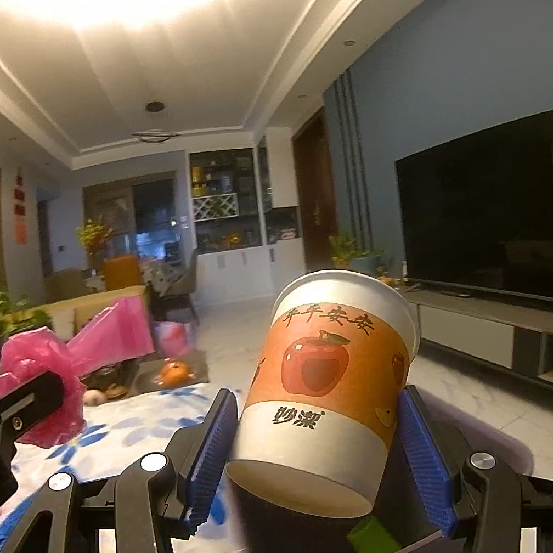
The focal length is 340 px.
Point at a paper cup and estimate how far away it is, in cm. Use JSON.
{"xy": [319, 416], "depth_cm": 9.8}
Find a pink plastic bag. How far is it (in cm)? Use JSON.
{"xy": [118, 332], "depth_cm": 16.5}
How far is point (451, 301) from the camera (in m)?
1.704
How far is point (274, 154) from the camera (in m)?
4.146
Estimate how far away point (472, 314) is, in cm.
141.9
